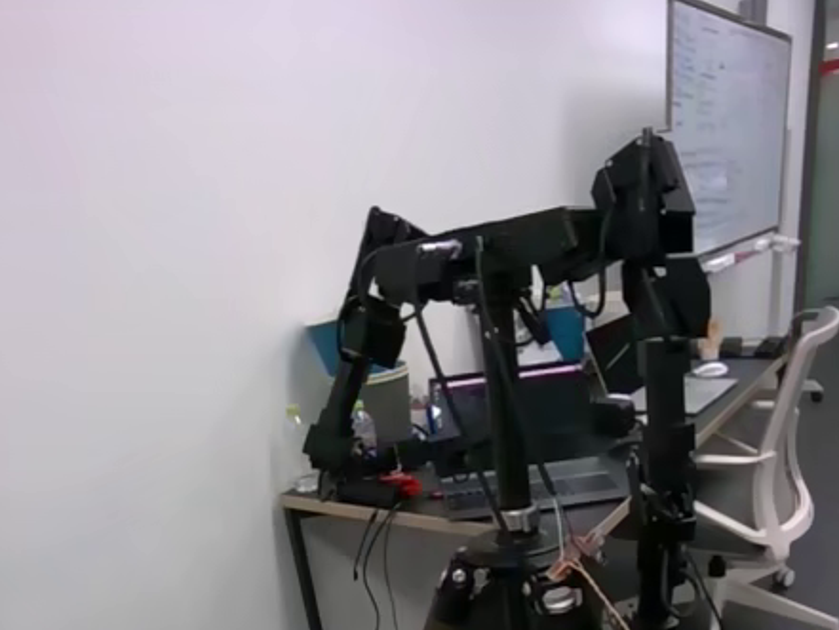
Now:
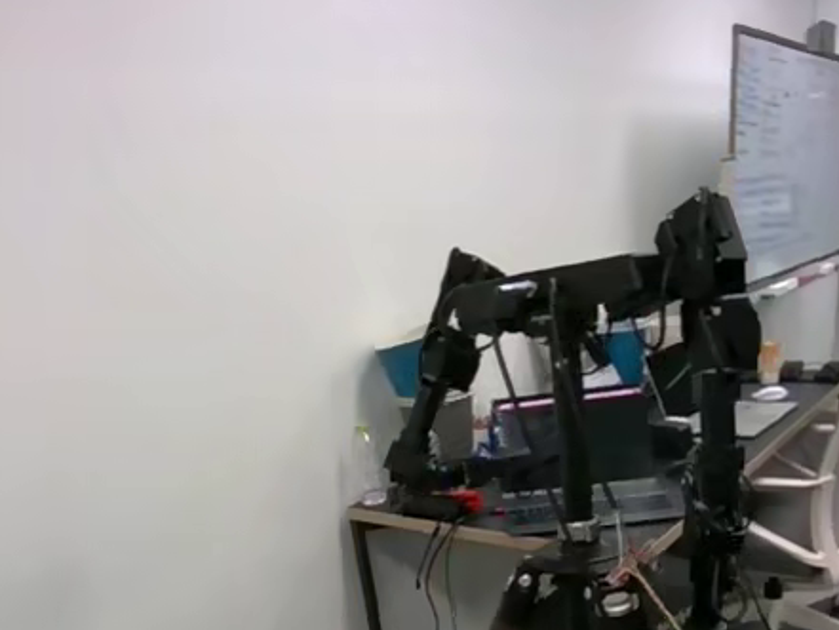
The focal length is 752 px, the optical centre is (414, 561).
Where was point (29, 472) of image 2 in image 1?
out of view
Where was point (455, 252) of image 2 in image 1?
[375, 211]
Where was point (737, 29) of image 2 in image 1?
out of view
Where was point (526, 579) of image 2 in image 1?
[459, 574]
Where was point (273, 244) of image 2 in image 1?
[188, 213]
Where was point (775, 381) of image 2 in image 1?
[715, 357]
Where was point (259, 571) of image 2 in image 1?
[185, 565]
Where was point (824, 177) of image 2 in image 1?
[758, 153]
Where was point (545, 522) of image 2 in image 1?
[482, 506]
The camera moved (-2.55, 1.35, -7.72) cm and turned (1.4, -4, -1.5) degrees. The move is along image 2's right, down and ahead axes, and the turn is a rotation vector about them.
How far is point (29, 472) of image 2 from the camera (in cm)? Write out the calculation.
Match in image 1: out of view, so can't triangulate
Depth: about 130.2 cm
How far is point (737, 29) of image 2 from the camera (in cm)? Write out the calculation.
Match in image 1: out of view, so can't triangulate
Depth: about 256.5 cm
